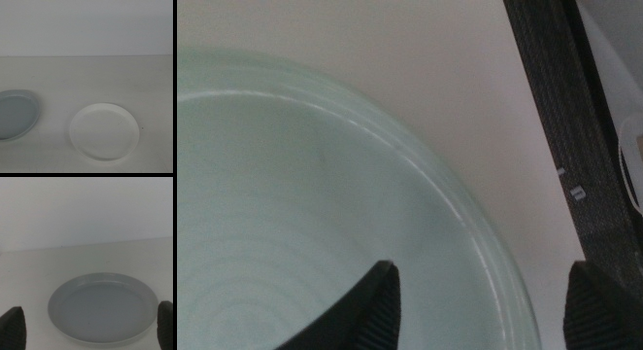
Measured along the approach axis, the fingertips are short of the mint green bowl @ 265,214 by 0.029 m.
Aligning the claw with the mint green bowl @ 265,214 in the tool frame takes 0.069 m left and 0.010 m up.
